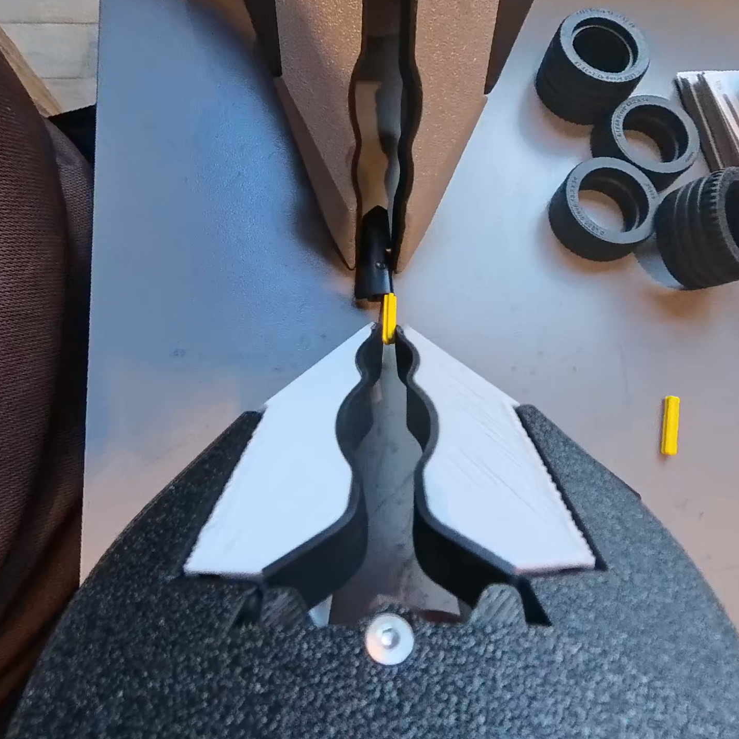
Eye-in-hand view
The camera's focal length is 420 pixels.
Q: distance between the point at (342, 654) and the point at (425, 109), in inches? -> Approx. 5.6 in.
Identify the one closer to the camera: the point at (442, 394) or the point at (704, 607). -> The point at (704, 607).
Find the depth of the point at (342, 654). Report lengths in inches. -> Approx. 2.0 in.
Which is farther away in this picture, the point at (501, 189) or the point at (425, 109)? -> The point at (501, 189).
